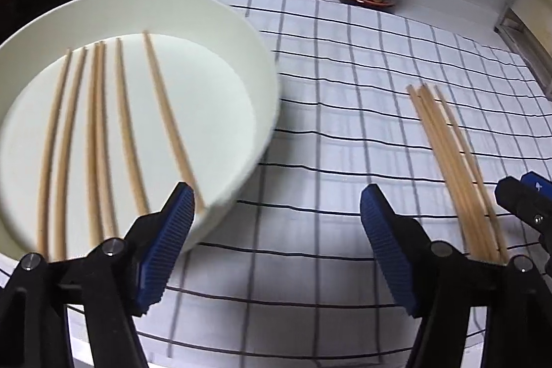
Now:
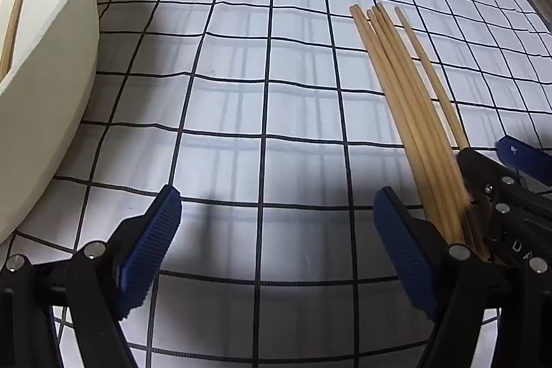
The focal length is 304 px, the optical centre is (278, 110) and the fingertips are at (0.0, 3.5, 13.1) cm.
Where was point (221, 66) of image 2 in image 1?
[335, 129]
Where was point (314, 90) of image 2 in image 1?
[392, 147]
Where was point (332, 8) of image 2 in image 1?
[395, 87]
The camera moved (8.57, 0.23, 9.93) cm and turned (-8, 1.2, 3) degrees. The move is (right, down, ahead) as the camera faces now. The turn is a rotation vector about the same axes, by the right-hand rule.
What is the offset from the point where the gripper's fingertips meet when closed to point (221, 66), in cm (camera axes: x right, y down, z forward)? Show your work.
Same point in image 1: (335, 129)
Lens distortion: small
Corrected for the turn = (335, 129) rotated by (8, -1.2, -3) degrees = (328, 84)
Disparity in x = 328 - 221 = 107 px
Pixels from centre = 328 - 278 = 50 px
Depth = (focal length × move right - pixels from centre × move ahead) / disparity = (304 × 8.57 - 50 × 9.93) / 107 = (2605.28 - 496.5) / 107 = 2108.78 / 107 = 19.7 cm
Right of the camera = (x - centre x) × depth / focal length = (221 - 278) × 19.7 / 304 = -3.7 cm
Down from the camera = (y - centre y) × depth / focal length = (66 - 110) × 19.7 / 304 = -2.9 cm
From the fingertips = (right, down, depth) - fingertips = (-3.7, -2.9, 19.7) - (0.0, 3.5, 13.1) = (-3.7, -6.4, 6.6) cm
Between the fingers? no
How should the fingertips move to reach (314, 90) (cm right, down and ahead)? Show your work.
Same point in image 1: (392, 147)
Lens distortion: too large to triangulate
Depth by eye ≈ 19.2 cm
Right of the camera = (x - centre x) × depth / focal length = (314 - 278) × 19.2 / 304 = 2.3 cm
Down from the camera = (y - centre y) × depth / focal length = (90 - 110) × 19.2 / 304 = -1.3 cm
From the fingertips = (right, down, depth) - fingertips = (2.3, -1.3, 19.2) - (0.0, 3.5, 13.1) = (2.3, -4.8, 6.1) cm
Between the fingers? no
